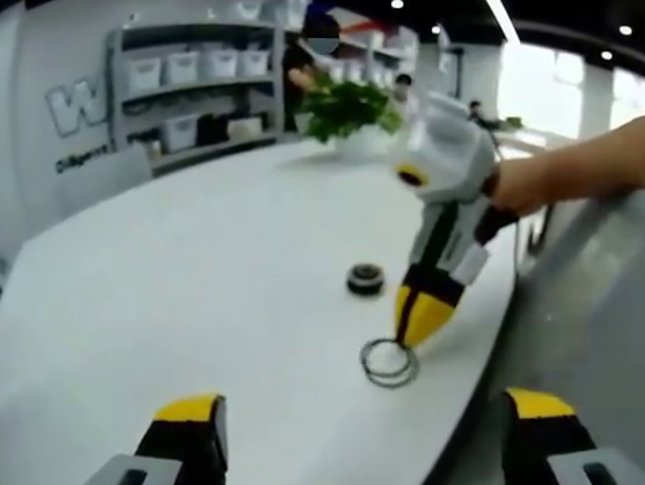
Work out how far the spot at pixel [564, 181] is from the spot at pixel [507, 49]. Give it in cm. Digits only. 548
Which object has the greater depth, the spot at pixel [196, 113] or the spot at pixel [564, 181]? spot at pixel [196, 113]
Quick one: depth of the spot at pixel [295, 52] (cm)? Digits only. 143
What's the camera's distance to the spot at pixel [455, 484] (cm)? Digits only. 13
